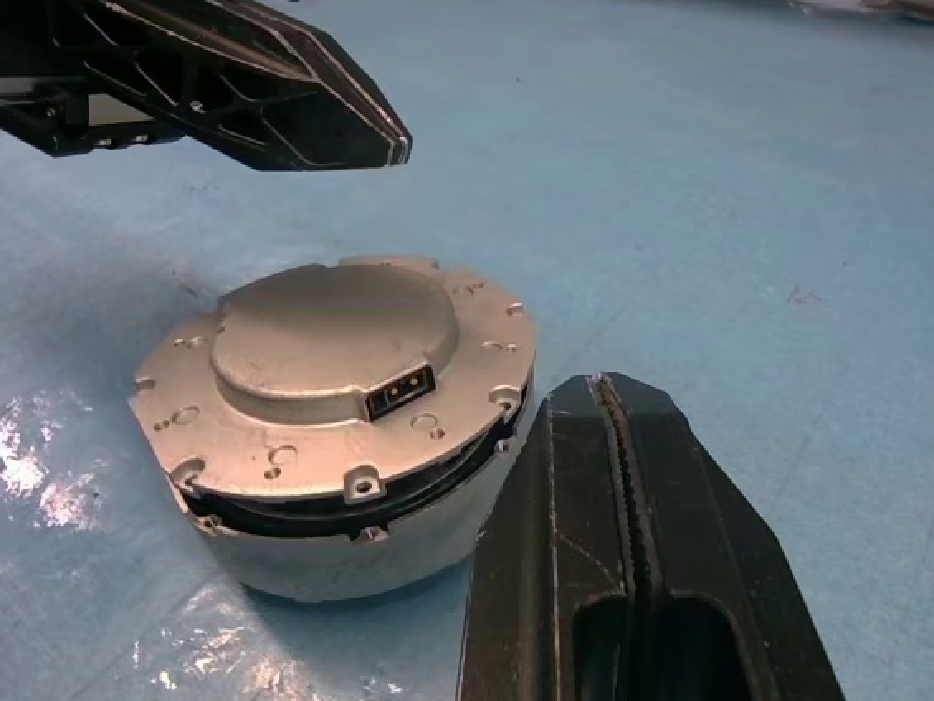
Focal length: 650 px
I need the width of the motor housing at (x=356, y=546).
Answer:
8 centimeters
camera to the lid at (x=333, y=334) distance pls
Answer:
14 centimeters
